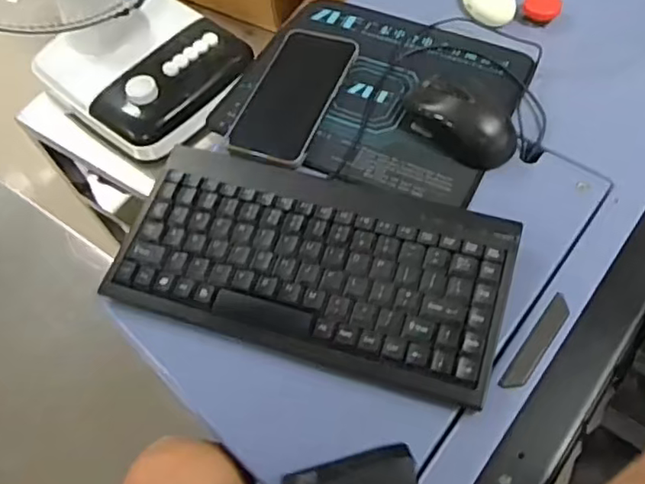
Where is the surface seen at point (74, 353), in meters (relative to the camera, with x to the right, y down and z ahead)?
(-0.333, 0.149, 0.808)

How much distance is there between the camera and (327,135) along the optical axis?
0.547 meters

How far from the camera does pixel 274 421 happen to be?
421 mm

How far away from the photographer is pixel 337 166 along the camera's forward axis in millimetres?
528

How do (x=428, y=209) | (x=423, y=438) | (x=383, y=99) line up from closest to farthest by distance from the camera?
(x=423, y=438)
(x=428, y=209)
(x=383, y=99)

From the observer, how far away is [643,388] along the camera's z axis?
42.0 cm

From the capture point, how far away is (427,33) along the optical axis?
0.612 m

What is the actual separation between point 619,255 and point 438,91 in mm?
201

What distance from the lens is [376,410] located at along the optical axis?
1.360ft

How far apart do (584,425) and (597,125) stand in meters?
0.275

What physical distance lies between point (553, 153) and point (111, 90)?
68.7 cm

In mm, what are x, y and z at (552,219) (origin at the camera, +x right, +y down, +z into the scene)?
(186, -18, 486)

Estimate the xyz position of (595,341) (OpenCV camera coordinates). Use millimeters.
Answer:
(197, 72, 432)

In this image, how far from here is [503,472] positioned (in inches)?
15.29

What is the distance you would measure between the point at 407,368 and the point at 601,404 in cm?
13.3

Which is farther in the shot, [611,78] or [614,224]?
[611,78]

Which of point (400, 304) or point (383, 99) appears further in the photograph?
point (383, 99)

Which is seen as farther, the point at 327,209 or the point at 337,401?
the point at 327,209

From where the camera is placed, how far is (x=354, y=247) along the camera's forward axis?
0.455 metres

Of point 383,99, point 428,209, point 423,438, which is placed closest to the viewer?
point 423,438

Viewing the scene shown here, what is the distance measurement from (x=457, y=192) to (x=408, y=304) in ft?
0.402

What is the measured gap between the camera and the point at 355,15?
0.632 meters

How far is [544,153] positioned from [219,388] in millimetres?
336
